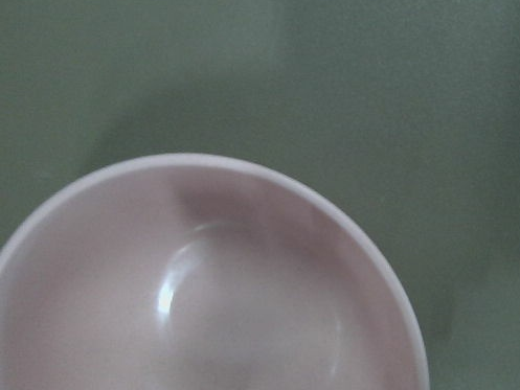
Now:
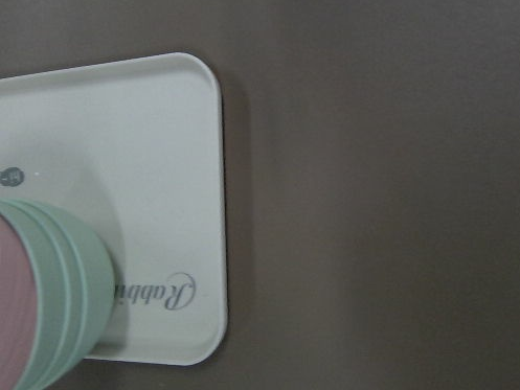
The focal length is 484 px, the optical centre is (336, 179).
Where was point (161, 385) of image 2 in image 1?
out of view
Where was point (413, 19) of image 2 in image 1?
out of view
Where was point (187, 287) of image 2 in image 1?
out of view
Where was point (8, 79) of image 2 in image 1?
out of view
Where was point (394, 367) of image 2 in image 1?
out of view
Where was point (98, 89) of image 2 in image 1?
out of view
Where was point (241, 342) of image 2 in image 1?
out of view
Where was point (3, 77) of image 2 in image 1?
out of view
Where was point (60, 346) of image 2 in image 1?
out of view
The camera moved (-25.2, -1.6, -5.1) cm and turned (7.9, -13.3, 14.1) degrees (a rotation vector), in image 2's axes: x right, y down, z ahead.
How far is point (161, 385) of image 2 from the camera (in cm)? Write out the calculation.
Same point in image 1: out of view, so can't triangulate
Depth by eye ~ 36.0 cm
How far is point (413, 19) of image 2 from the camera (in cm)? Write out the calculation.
Same point in image 1: out of view, so can't triangulate
Depth by eye ~ 30.7 cm
